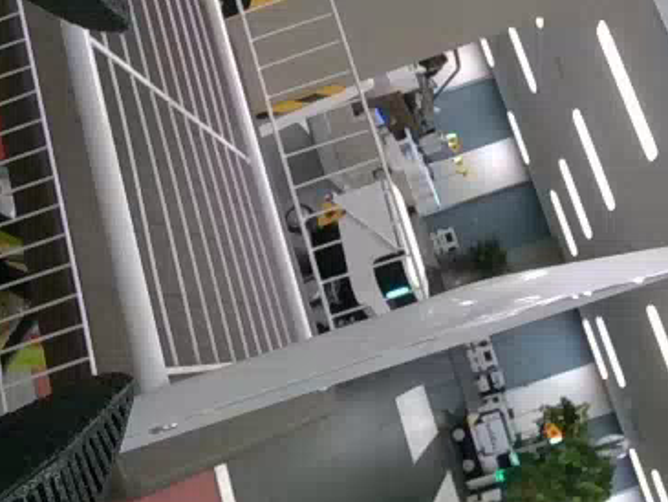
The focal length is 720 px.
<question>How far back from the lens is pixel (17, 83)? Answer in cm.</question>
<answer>I'd say 65.6 centimetres.</answer>
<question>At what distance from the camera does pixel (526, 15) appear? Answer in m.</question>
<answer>It's 2.263 metres away.</answer>
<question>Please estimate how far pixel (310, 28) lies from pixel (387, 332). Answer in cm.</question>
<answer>About 183.9 centimetres apart.</answer>
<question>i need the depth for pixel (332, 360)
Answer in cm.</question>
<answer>Somewhere near 29.3 centimetres.</answer>
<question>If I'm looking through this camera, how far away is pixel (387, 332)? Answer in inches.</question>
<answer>11.4 inches, roughly.</answer>
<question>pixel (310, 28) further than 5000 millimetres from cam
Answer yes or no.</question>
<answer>no</answer>
